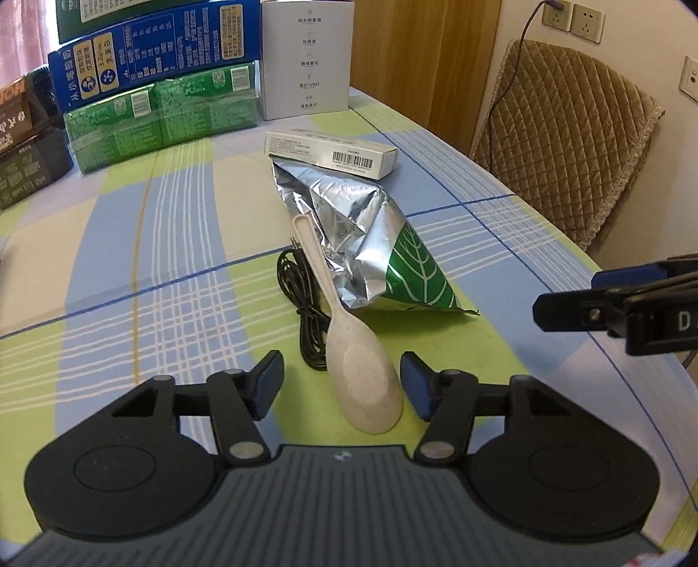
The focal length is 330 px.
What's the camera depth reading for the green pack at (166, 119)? Roughly 32.4 cm.
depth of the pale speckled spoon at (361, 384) 14.8 cm.
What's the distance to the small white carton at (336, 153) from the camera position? Approximately 27.4 cm.
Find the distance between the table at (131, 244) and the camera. Roughly 23.2 cm from the viewpoint.
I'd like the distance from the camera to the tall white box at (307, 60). Close to 36.9 cm.
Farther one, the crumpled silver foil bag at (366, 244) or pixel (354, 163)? Pixel (354, 163).
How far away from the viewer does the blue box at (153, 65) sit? Roughly 27.3 cm from the viewpoint.
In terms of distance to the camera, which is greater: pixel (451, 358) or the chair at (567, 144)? I think the chair at (567, 144).
